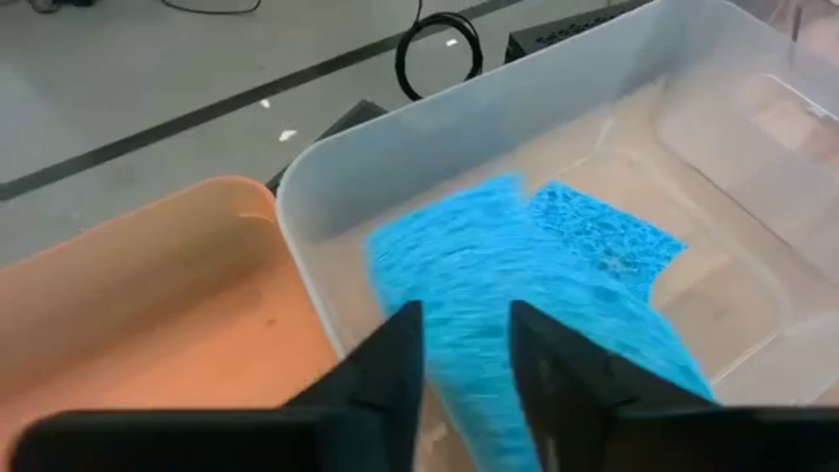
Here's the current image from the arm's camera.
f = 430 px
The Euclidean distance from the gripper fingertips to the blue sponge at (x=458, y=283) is 0.029 m.
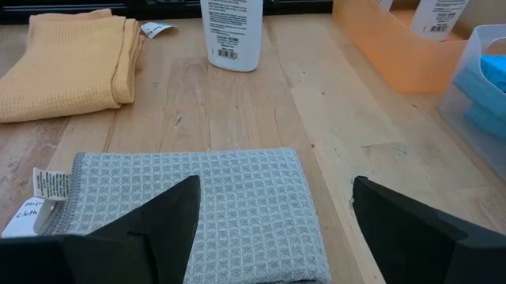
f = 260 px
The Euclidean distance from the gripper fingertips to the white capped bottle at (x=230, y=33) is 0.234 m.
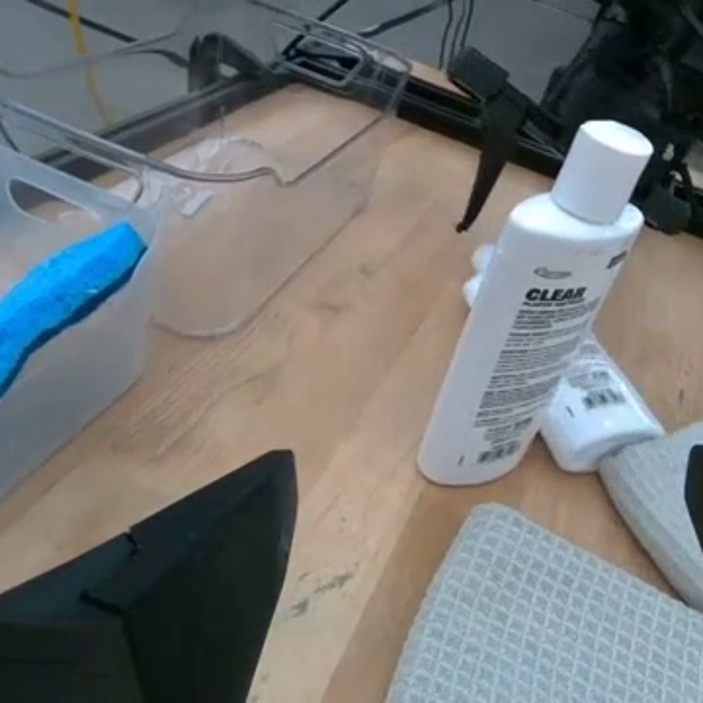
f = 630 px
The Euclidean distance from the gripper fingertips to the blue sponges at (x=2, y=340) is 0.206 m.
